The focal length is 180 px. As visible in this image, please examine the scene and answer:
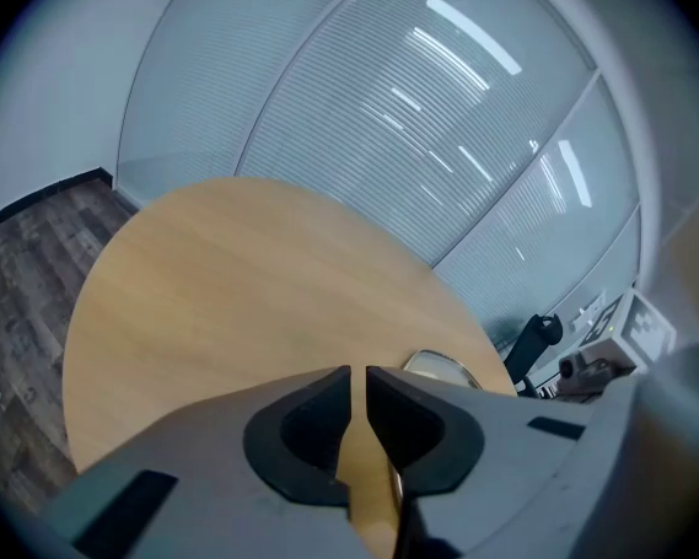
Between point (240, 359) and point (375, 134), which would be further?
point (375, 134)

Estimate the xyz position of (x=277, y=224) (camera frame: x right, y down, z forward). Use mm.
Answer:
(-124, -95, 297)

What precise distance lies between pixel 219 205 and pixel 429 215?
0.753 meters

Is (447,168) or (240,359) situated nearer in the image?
(240,359)

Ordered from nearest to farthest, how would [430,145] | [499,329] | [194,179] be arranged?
[430,145], [194,179], [499,329]

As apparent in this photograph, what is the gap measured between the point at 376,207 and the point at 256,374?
0.740 m

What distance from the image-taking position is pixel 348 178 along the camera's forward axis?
2.252 ft

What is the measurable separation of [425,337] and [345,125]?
2.454ft

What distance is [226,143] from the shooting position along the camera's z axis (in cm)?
61.4

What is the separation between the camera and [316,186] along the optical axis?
71.0 cm

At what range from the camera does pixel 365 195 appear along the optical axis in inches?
28.25

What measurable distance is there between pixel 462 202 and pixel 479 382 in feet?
2.290

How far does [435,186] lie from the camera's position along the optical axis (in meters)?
0.666

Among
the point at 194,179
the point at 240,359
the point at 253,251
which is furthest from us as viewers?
the point at 194,179

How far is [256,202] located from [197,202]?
11.0cm

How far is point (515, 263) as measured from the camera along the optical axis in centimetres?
80.2

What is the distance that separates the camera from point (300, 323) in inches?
7.59

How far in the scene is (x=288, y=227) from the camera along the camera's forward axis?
0.310 metres

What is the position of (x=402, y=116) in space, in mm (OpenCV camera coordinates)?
(192, -604, 535)

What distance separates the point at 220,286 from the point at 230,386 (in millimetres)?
96

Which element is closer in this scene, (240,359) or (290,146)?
(240,359)

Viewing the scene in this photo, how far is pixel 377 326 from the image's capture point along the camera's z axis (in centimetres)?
26.7

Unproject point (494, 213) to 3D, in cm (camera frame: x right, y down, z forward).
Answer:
(65.9, -30.4, 68.5)
